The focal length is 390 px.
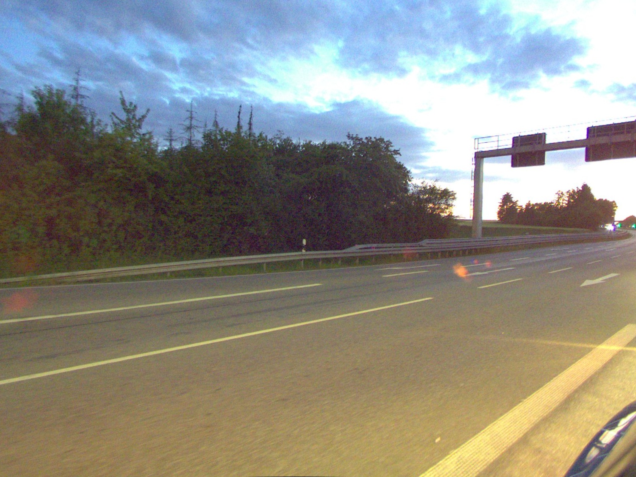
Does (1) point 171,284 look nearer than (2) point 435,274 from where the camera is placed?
Yes

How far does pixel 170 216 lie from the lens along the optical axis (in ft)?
60.2

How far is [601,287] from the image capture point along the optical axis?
35.4ft

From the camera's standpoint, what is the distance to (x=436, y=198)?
31.5 metres

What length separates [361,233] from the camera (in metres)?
25.9

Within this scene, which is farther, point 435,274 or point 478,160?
point 478,160

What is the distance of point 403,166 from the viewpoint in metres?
30.3

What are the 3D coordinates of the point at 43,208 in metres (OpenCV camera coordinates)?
(-10.70, -1.14, 14.83)

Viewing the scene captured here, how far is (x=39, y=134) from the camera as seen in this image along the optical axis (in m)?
18.7

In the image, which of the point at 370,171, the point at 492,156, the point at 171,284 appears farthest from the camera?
the point at 492,156

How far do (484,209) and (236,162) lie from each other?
69.6 feet

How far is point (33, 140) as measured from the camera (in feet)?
57.0

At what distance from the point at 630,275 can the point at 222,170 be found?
53.7 feet

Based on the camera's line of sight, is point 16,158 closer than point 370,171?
Yes

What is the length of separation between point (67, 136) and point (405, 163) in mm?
22835

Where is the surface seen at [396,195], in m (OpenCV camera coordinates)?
(5.46, -2.89, 28.05)

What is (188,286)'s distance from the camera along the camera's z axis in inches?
434

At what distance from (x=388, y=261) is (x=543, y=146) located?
15.8m

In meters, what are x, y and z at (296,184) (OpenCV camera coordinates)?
(-1.25, -3.03, 23.00)

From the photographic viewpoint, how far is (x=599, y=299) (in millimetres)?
8923

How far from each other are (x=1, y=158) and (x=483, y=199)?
3078 centimetres

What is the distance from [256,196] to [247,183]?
1292 millimetres

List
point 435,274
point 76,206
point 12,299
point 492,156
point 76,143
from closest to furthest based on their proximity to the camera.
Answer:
point 12,299 → point 435,274 → point 76,206 → point 76,143 → point 492,156
